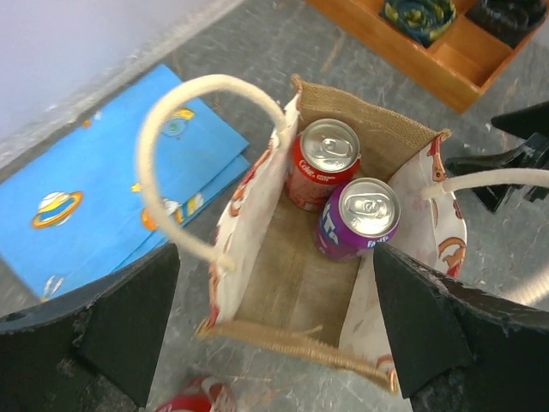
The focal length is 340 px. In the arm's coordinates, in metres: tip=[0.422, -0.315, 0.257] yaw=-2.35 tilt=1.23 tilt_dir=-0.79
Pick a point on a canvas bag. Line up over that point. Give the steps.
Canvas bag: at (288, 300)
Spot straight below the gripper: (270, 295)
Error right in the picture ≈ 0.020 m
Error up in the picture ≈ -0.005 m
Picture right, in the arm's axes = (cos(yaw), sin(yaw)) = (cos(-2.35), sin(-2.35)) = (-0.703, -0.711)
Picture up, in the arm's axes = (-sin(yaw), cos(yaw)) = (0.711, -0.703)
Move = error right * picture right + error up * picture up = 0.020 * (-0.703, -0.711) + (-0.005) * (0.711, -0.703) = (-0.018, -0.011) m
Target = tip + move = (0.422, -0.315) + (-0.018, -0.011) = (0.404, -0.326) m
Distance to move = sqrt((-0.018)^2 + (-0.011)^2) = 0.021 m
Lined up already (within 0.02 m)? 0.021 >= 0.02, so no
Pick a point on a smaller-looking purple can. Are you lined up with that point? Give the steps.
Smaller-looking purple can: at (361, 214)
Spot straight below the gripper: (270, 295)
Error right in the picture ≈ 0.077 m
Error up in the picture ≈ 0.058 m
Picture right, in the arm's axes = (cos(yaw), sin(yaw)) = (cos(-2.35), sin(-2.35)) = (-0.703, -0.711)
Picture up, in the arm's axes = (-sin(yaw), cos(yaw)) = (0.711, -0.703)
Move = error right * picture right + error up * picture up = 0.077 * (-0.703, -0.711) + 0.058 * (0.711, -0.703) = (-0.013, -0.096) m
Target = tip + move = (0.422, -0.315) + (-0.013, -0.096) = (0.409, -0.411) m
Distance to move = sqrt((-0.013)^2 + (-0.096)^2) = 0.097 m
Lined up (within 0.02 m)? 0.097 >= 0.02, so no
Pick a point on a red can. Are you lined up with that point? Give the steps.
Red can: at (324, 163)
Spot straight below the gripper: (270, 295)
Error right in the picture ≈ 0.047 m
Error up in the picture ≈ 0.104 m
Picture right, in the arm's axes = (cos(yaw), sin(yaw)) = (cos(-2.35), sin(-2.35)) = (-0.703, -0.711)
Picture up, in the arm's axes = (-sin(yaw), cos(yaw)) = (0.711, -0.703)
Move = error right * picture right + error up * picture up = 0.047 * (-0.703, -0.711) + 0.104 * (0.711, -0.703) = (0.041, -0.107) m
Target = tip + move = (0.422, -0.315) + (0.041, -0.107) = (0.463, -0.422) m
Distance to move = sqrt(0.041^2 + (-0.107)^2) = 0.115 m
Lined up (within 0.02 m)? 0.115 >= 0.02, so no
